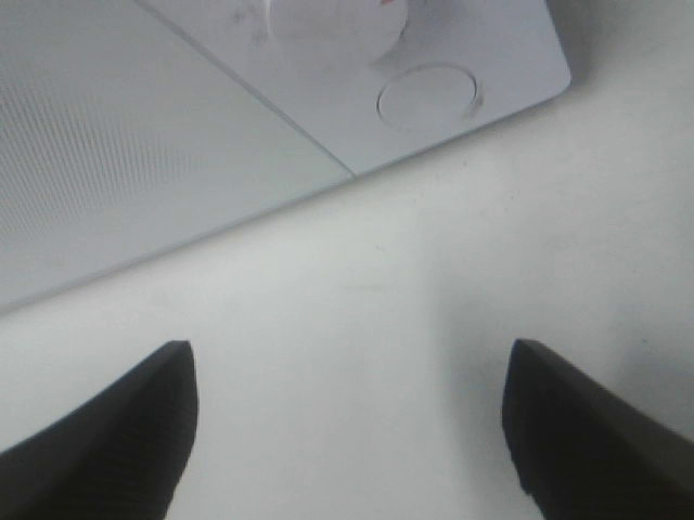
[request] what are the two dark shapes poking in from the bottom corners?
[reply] they look like the tips of the gripper's own fingers.
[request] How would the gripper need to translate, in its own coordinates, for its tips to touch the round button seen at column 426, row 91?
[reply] Right 3 centimeters, up 5 centimeters, forward 9 centimeters
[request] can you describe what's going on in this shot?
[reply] it's a close, slightly blurry view of a plain pale surface, with two dark gripper fingers coming in at the bottom. along the top there's part of a light grey device with a finely textured panel and a smooth section with round shapes on it. nothing is being held between the fingers.
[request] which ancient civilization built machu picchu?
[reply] the inca
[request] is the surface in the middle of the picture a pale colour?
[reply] yes, it's whitish grey
